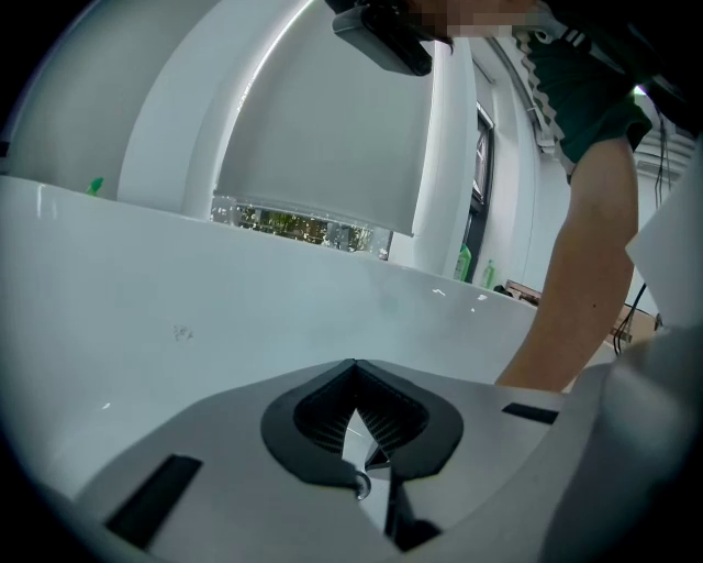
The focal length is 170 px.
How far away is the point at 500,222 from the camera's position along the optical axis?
96.8cm

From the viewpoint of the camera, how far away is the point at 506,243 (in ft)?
3.05

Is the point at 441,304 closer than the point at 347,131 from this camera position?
Yes

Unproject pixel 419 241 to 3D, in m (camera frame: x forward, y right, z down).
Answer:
(0.698, 0.288, -0.169)

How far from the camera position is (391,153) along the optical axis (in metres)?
0.56

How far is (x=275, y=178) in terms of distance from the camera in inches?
17.39

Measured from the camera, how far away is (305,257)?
0.28 m

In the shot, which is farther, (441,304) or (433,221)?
(433,221)

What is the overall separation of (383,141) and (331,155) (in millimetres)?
236

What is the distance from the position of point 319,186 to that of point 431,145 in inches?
22.80

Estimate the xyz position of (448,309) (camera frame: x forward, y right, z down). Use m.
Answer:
(0.305, 0.190, 0.061)

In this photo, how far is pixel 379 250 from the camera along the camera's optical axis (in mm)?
897

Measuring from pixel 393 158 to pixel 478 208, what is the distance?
0.93 meters

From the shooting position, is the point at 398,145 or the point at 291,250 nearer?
the point at 291,250

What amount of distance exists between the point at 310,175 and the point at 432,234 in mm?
514

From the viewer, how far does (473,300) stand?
29.4 centimetres

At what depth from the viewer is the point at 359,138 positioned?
500 millimetres

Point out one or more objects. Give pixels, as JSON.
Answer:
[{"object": "bare forearm", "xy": [572, 274]}]
